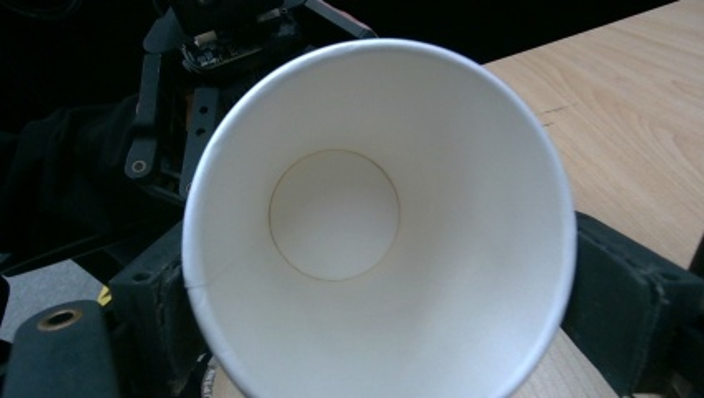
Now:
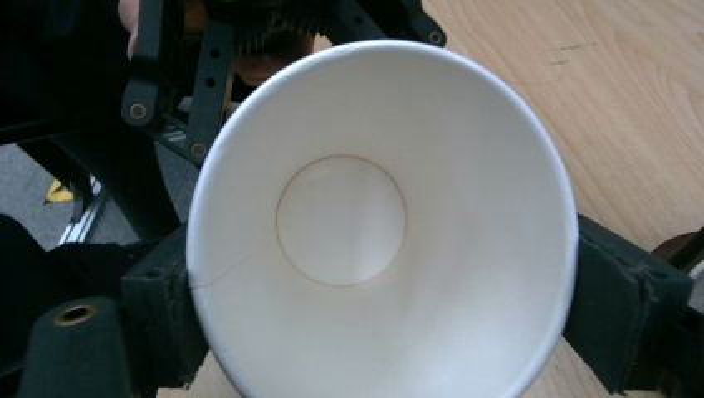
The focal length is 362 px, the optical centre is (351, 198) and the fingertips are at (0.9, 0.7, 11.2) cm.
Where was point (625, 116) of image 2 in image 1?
[615, 166]
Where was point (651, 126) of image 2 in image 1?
[643, 172]
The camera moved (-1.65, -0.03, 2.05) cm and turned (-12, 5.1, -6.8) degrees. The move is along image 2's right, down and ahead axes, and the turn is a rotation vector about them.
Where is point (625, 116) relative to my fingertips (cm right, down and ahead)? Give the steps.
In image 1: (615, 166)
Lens distortion: small
With the camera's turn undone = (615, 166) rotated by (12, -5.1, 6.8) degrees = (582, 121)
Parallax in x = 582 - 625 = -43 px
Pixels from centre = 582 - 351 = 231 px
Depth = (focal length · move right - pixels from centre · move ahead) / parallax = (362 · (-1.65) - 231 · 2.05) / (-43) = (-597.3 - 473.55) / (-43) = -1070.85 / (-43) = 24.9 cm
Right of the camera ≈ 19.0 cm
Down from the camera ≈ -5.7 cm
From the fingertips = (right, down, depth) - fingertips = (19.0, -5.7, 24.9) - (0.9, 0.7, 11.2) = (18.1, -6.4, 13.7) cm
If I closed now, would that point be between the fingertips? no
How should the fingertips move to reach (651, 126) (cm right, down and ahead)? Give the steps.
In image 1: (643, 172)
Lens distortion: small
With the camera's turn undone = (643, 172) rotated by (12, -5.1, 6.8) degrees = (605, 130)
Parallax in x = 605 - 651 = -46 px
Pixels from centre = 605 - 351 = 254 px
Depth = (focal length · move right - pixels from centre · move ahead) / parallax = (362 · (-1.65) - 254 · 2.05) / (-46) = (-597.3 - 520.7) / (-46) = -1118 / (-46) = 24.3 cm
Right of the camera ≈ 20.4 cm
Down from the camera ≈ -4.9 cm
From the fingertips = (right, down, depth) - fingertips = (20.4, -4.9, 24.3) - (0.9, 0.7, 11.2) = (19.5, -5.6, 13.1) cm
If I closed now, would that point be between the fingertips? no
